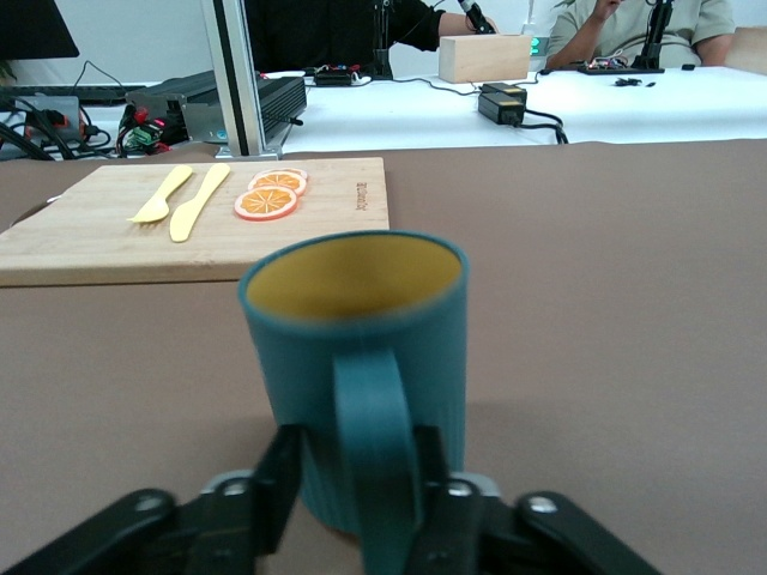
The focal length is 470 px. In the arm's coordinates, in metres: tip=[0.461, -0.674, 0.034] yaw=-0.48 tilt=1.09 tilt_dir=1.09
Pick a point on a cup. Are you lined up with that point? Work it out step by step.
Cup: at (354, 359)
Going straight down, the gripper lands at: (358, 468)
Gap right in the image ≈ 0.000 m
Gap up in the image ≈ 0.002 m
Image right, in the arm's axes = (cos(yaw), sin(yaw)) = (cos(-0.48), sin(-0.48)) = (0.887, -0.462)
Image up, in the arm's axes = (-sin(yaw), cos(yaw)) = (0.462, 0.887)
Move = gap right × image right + gap up × image up = 0.000 × (0.887, -0.462) + 0.002 × (0.462, 0.887) = (0.001, 0.002) m
Goal = tip + move = (0.461, -0.674) + (0.001, 0.002) = (0.462, -0.672) m
Distance to move = √(0.001² + 0.002²) = 0.002 m
Lined up (within 0.02 m)? 0.002 < 0.02, so yes
